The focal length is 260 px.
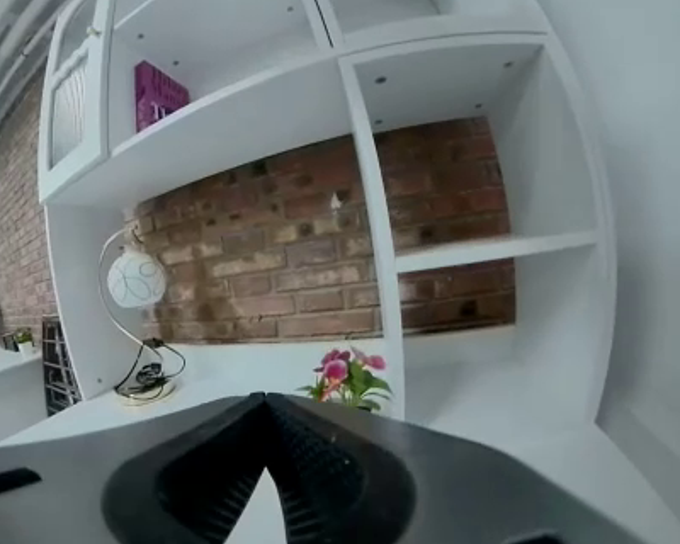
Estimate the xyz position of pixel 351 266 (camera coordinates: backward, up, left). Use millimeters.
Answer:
(-619, 14, -27)

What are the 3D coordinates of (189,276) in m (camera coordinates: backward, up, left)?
(-0.665, -0.013, 0.435)

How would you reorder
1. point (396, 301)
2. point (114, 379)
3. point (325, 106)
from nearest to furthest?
point (396, 301) → point (325, 106) → point (114, 379)

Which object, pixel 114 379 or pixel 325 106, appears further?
pixel 114 379

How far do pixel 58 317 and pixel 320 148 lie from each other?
1.365 metres

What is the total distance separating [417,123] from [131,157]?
1.789 feet

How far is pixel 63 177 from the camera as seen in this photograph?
0.315 m

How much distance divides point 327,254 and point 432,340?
0.990ft

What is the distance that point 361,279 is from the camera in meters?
0.620

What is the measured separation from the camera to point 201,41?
428 mm

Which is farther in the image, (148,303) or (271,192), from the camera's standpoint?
(271,192)

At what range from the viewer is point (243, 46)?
1.616 feet

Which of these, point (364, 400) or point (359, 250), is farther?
point (359, 250)

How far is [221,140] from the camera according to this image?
1.318 ft

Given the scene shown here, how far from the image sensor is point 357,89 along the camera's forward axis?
270mm

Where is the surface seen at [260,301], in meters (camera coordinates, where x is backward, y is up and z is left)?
(-0.651, -0.079, 0.205)

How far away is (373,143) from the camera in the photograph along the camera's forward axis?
276 mm

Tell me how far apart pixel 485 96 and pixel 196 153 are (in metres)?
0.534

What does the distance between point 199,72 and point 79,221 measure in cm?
52.4

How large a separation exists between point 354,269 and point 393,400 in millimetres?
357

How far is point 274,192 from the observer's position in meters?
0.614

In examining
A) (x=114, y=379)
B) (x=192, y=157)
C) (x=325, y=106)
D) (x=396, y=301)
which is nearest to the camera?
(x=396, y=301)

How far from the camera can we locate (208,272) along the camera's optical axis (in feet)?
2.157
